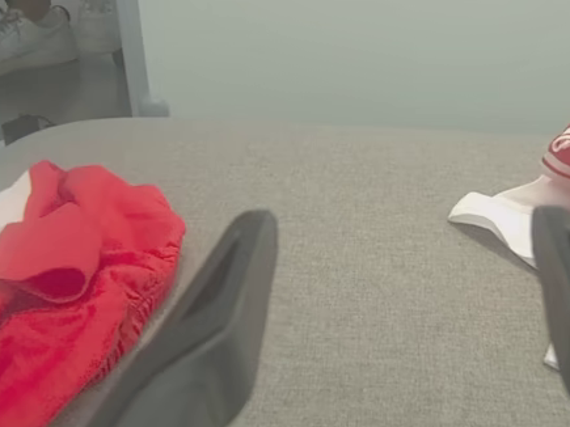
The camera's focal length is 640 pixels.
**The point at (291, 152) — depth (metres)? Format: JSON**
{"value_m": 0.507}

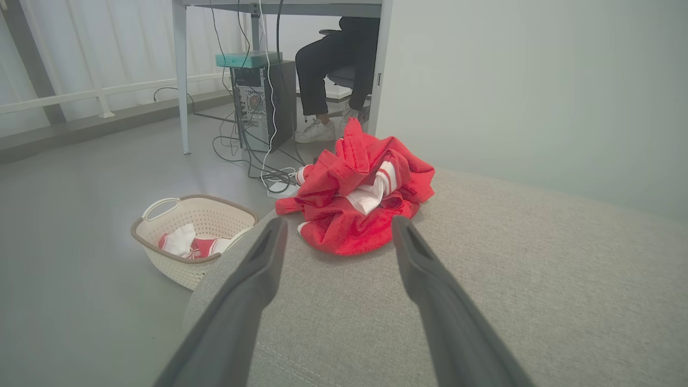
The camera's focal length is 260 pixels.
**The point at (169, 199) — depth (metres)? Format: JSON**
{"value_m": 0.787}

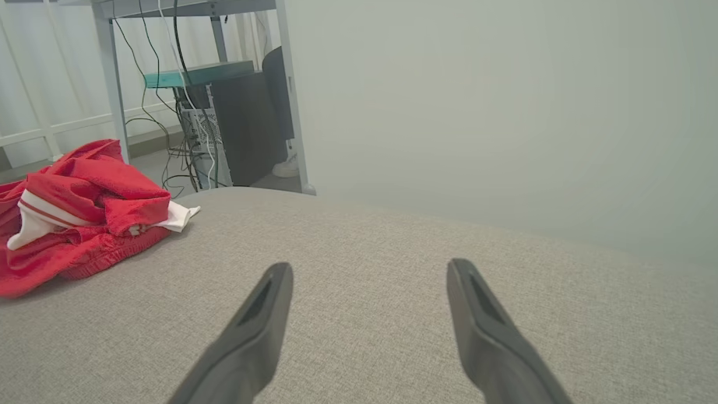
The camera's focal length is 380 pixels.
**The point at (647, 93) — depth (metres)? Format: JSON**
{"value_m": 0.579}

